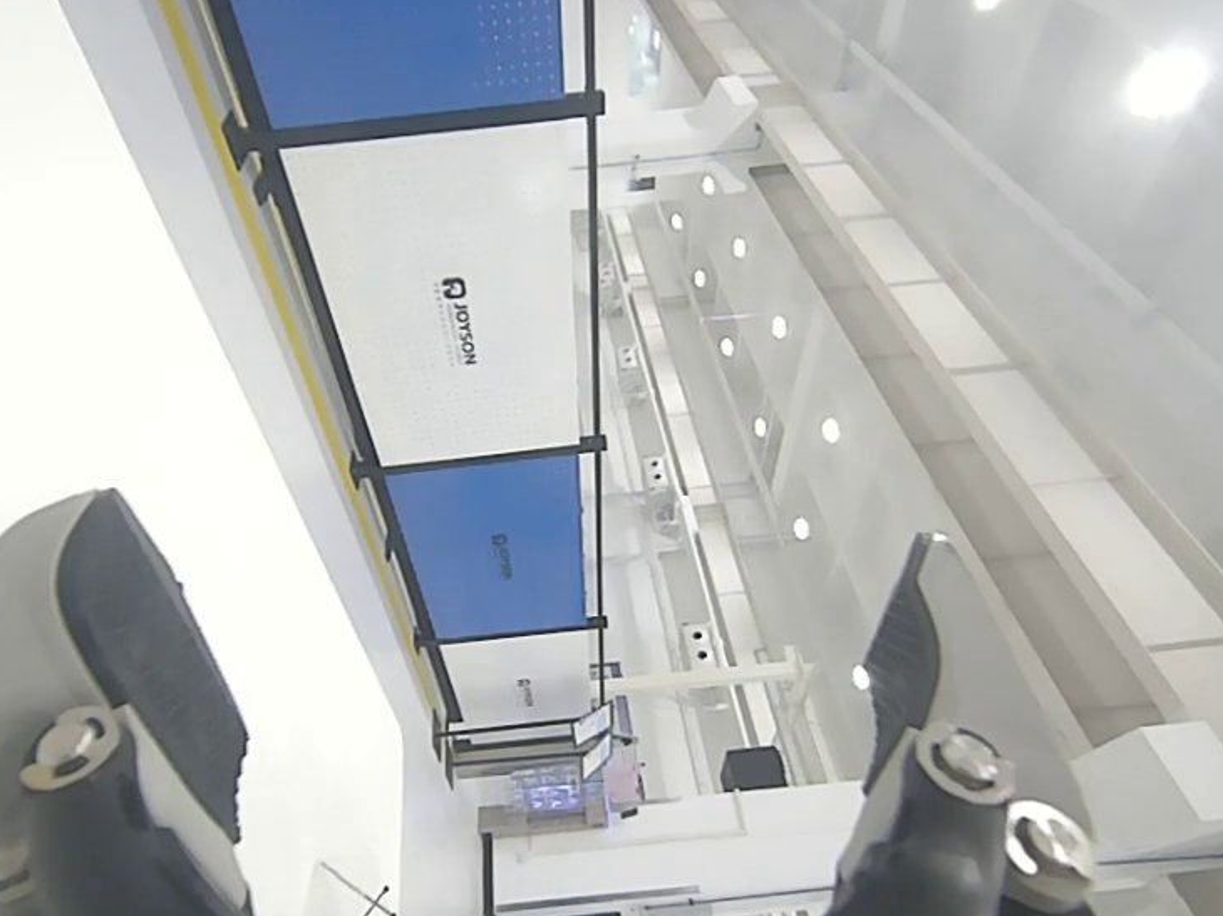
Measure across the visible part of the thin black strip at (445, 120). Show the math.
Actual size: about 106.1 cm
Edges: (246, 143), (604, 102)
Size in the image = sqrt((604 - 246)^2 + (143 - 102)^2) = 360 px
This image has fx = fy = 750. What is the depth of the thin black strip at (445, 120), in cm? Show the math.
Depth = focal length * actual size / size in the image = 750 * 106.1 / 360 = 221.0 cm
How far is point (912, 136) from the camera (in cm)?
564.0
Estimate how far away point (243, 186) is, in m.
2.245
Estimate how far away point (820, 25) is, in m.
6.400
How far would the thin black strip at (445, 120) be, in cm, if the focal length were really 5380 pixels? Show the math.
Depth = focal length * actual size / size in the image = 5380 * 106.1 / 360 = 1585.6 cm
